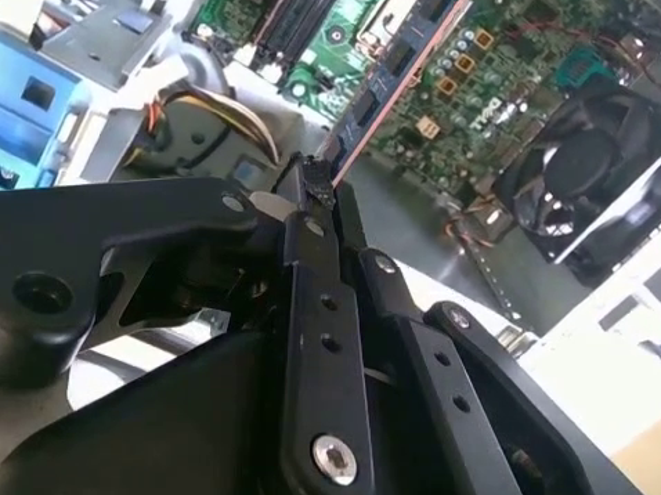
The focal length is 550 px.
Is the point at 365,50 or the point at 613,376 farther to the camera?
the point at 613,376

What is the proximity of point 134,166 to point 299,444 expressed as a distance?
365 mm

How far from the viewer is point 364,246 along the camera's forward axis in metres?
0.14

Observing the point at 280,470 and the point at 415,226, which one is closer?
the point at 280,470

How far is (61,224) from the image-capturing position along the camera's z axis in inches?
3.13

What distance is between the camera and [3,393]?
0.212 feet

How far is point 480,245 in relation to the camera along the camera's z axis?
0.38 meters

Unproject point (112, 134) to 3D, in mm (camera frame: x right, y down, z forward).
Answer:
(-116, -60, 281)

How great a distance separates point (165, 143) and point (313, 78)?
118 millimetres

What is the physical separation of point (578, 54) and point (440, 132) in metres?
0.10

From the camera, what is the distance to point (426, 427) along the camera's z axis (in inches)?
3.12

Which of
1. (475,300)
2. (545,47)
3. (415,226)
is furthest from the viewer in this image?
(545,47)

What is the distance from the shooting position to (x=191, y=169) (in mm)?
401

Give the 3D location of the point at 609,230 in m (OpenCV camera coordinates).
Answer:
(0.142, -0.009, 0.287)

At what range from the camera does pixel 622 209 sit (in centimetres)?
27.9

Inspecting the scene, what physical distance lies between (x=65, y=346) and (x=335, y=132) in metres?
0.12

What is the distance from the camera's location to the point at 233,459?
6.6 centimetres

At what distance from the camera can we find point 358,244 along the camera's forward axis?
5.33 inches

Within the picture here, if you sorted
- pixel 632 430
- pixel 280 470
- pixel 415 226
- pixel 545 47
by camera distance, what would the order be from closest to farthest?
1. pixel 280 470
2. pixel 415 226
3. pixel 545 47
4. pixel 632 430

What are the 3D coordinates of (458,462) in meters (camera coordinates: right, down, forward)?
(0.016, 0.027, 0.072)

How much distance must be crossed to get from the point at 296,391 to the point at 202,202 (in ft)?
0.16
